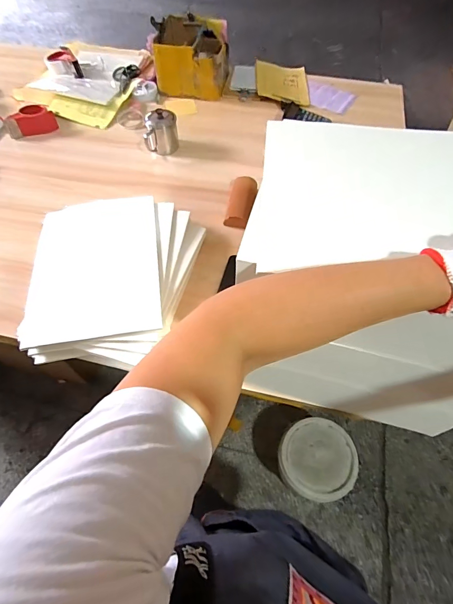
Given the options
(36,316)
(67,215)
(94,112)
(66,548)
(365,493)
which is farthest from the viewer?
(365,493)

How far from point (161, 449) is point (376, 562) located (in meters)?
1.429

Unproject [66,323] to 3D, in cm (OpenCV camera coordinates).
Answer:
(-31.5, 4.2, 69.4)

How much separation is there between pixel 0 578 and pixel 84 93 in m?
1.427

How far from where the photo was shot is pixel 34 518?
144mm

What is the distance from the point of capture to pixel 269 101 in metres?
1.207

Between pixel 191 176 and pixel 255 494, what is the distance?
115.4 cm

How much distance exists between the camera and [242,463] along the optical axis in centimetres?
137.9

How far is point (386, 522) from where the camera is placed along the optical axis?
1287 millimetres

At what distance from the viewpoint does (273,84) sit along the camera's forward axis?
1235 millimetres

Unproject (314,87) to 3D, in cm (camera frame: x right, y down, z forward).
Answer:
(32.9, -79.8, 131.4)

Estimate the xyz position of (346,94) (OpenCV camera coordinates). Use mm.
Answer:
(426, -739, 1257)

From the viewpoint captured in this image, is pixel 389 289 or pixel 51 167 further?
pixel 51 167

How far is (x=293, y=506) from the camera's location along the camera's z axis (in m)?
1.295

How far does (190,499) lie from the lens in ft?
0.682

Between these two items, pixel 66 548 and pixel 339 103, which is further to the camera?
pixel 339 103

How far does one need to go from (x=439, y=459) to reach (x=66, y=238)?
155.6 centimetres

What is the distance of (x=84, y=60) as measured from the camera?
1.369 meters

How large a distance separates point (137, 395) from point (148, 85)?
4.396ft

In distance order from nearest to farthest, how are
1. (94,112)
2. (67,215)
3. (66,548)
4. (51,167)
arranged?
(66,548) < (67,215) < (51,167) < (94,112)

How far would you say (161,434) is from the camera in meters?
0.198

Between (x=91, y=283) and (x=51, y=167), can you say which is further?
(x=51, y=167)

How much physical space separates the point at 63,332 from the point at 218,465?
927 millimetres
